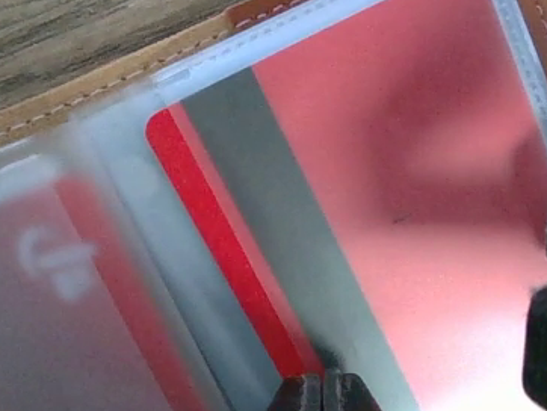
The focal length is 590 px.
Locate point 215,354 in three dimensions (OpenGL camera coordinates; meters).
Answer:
(-0.009, -0.022, -0.090)

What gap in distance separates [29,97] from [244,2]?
3.5cm

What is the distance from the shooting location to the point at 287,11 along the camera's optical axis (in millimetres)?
87

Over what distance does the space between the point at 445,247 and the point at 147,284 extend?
0.05 metres

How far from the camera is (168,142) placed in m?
0.08

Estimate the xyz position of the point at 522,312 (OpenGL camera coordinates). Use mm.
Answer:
(42, -18, -98)

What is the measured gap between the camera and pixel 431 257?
0.306 ft

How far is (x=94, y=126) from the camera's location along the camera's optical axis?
0.267 ft

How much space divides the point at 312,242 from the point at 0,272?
42 mm

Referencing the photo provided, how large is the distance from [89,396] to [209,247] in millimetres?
25

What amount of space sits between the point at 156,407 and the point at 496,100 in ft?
0.23

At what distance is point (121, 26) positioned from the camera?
8.9cm

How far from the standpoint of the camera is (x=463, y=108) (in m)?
0.09

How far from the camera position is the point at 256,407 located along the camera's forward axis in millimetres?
92

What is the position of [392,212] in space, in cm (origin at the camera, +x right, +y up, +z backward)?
(1.8, -0.1, -9.1)

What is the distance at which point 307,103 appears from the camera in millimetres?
85

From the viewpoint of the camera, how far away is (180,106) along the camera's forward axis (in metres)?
0.08

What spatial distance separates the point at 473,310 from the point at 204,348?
44mm
